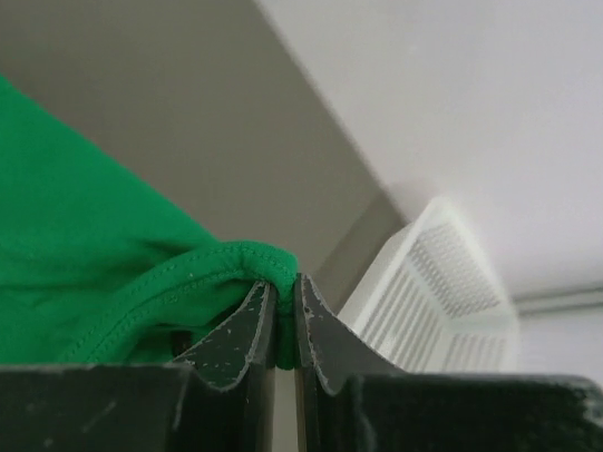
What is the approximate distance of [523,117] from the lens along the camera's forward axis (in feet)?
1.79

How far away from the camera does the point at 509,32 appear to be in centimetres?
50.0

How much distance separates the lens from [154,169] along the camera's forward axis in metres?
0.46

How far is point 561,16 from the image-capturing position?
46.7 centimetres

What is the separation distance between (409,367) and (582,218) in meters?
0.31

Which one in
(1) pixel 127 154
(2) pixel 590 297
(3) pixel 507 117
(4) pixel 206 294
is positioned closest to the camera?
(4) pixel 206 294

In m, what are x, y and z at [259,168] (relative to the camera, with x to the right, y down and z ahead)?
(-0.054, -0.072, 0.551)

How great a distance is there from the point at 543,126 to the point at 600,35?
114mm

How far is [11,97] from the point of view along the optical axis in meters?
0.27

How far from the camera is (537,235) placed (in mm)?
628

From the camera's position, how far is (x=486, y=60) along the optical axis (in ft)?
1.74

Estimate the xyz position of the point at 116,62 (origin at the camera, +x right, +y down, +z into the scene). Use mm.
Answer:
(-198, -175, 462)

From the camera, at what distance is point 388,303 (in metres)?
0.63

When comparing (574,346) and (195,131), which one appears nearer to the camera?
(195,131)

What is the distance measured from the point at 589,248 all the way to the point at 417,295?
0.801 feet

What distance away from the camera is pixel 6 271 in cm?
24.2

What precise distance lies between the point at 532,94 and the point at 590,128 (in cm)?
7.8

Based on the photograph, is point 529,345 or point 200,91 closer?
point 200,91

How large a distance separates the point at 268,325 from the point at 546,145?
566 millimetres

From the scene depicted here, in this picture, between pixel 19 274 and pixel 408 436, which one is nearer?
pixel 408 436

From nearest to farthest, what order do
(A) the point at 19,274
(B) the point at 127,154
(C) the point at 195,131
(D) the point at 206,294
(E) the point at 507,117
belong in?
(D) the point at 206,294, (A) the point at 19,274, (B) the point at 127,154, (C) the point at 195,131, (E) the point at 507,117

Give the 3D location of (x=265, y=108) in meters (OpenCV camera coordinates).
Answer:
(-0.048, -0.158, 0.586)

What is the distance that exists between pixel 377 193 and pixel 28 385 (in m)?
0.68
